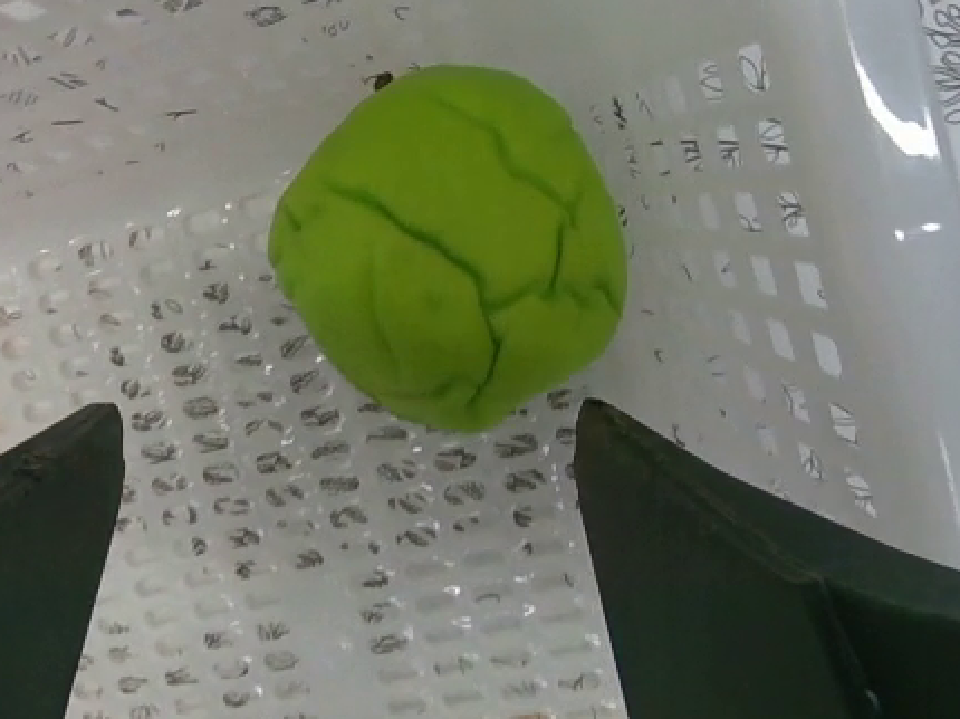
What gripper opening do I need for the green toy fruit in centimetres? About 5.9 cm.
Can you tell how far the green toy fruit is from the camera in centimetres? Roughly 14.7 cm from the viewpoint.
